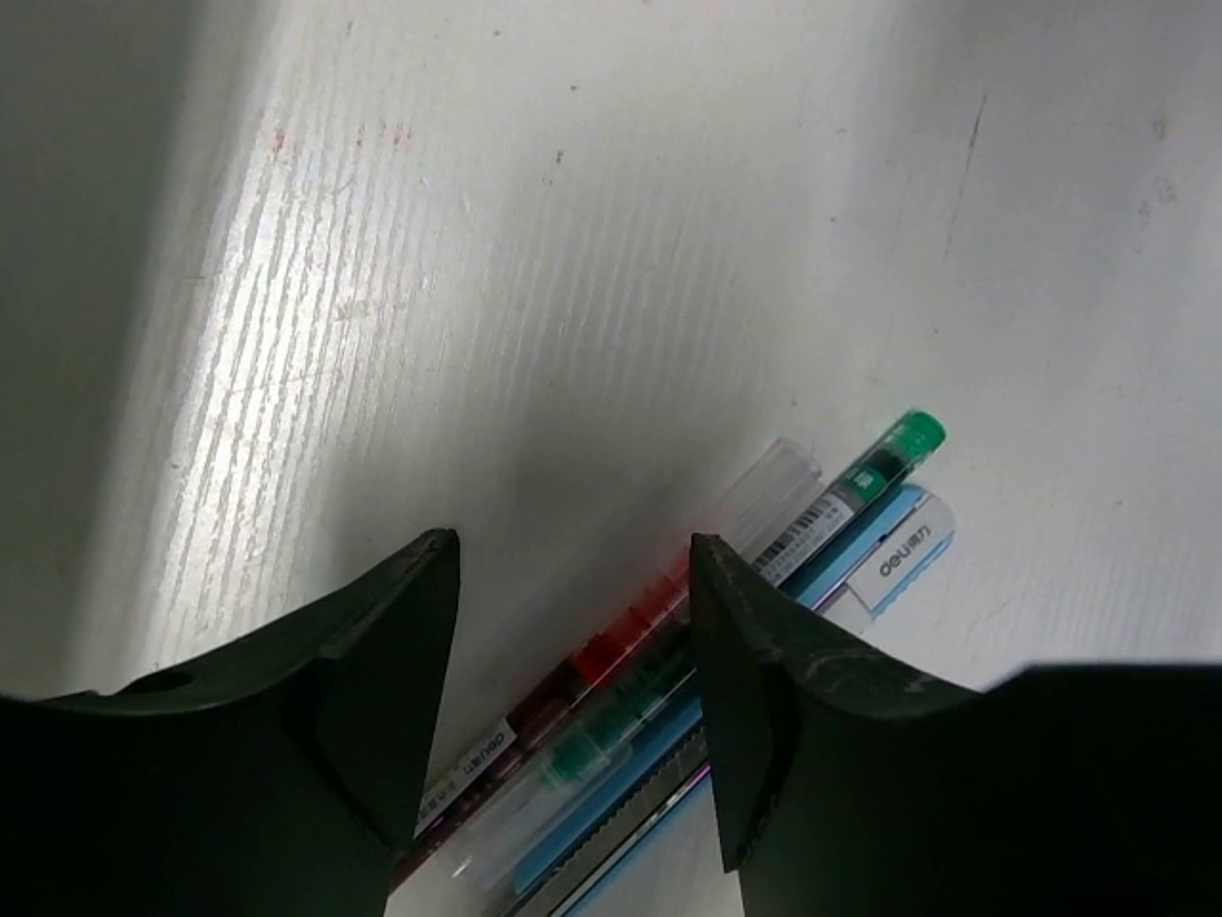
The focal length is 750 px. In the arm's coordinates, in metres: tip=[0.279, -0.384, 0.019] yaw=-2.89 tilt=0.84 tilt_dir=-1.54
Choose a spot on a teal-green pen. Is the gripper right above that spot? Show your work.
Teal-green pen: pixel (898, 449)
Spot straight below the gripper: (562, 543)
Offset right in the image ≈ 0.075 m
Offset up in the image ≈ 0.019 m
Image right, in the arm's axes = (cos(yaw), sin(yaw)) = (cos(-2.89), sin(-2.89)) = (-0.969, -0.249)
Image up, in the arm's axes = (-sin(yaw), cos(yaw)) = (0.249, -0.969)
Move = offset right × image right + offset up × image up = 0.075 × (-0.969, -0.249) + 0.019 × (0.249, -0.969) = (-0.068, -0.037) m
Goal = tip + move = (0.279, -0.384) + (-0.068, -0.037) = (0.211, -0.421) m
Length of the move = √((-0.068)² + (-0.037)²) = 0.077 m
Lined up (within 0.02 m)? 0.077 ≥ 0.02, so no
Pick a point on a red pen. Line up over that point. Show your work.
Red pen: pixel (621, 650)
Spot straight below the gripper: (562, 543)
Offset right in the image ≈ 0.013 m
Offset up in the image ≈ -0.023 m
Image right, in the arm's axes = (cos(yaw), sin(yaw)) = (cos(-2.89), sin(-2.89)) = (-0.969, -0.249)
Image up, in the arm's axes = (-sin(yaw), cos(yaw)) = (0.249, -0.969)
Move = offset right × image right + offset up × image up = 0.013 × (-0.969, -0.249) + (-0.023) × (0.249, -0.969) = (-0.018, 0.019) m
Goal = tip + move = (0.279, -0.384) + (-0.018, 0.019) = (0.261, -0.365) m
Length of the move = √((-0.018)² + 0.019²) = 0.026 m
Lined up already (within 0.02 m)? 0.026 ≥ 0.02, so no
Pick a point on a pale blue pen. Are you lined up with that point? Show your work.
Pale blue pen: pixel (898, 554)
Spot straight below the gripper: (562, 543)
Offset right in the image ≈ 0.074 m
Offset up in the image ≈ -0.004 m
Image right, in the arm's axes = (cos(yaw), sin(yaw)) = (cos(-2.89), sin(-2.89)) = (-0.969, -0.249)
Image up, in the arm's axes = (-sin(yaw), cos(yaw)) = (0.249, -0.969)
Move = offset right × image right + offset up × image up = 0.074 × (-0.969, -0.249) + (-0.004) × (0.249, -0.969) = (-0.073, -0.015) m
Goal = tip + move = (0.279, -0.384) + (-0.073, -0.015) = (0.206, -0.399) m
Length of the move = √((-0.073)² + (-0.015)²) = 0.075 m
Lined up (within 0.02 m)? 0.075 ≥ 0.02, so no
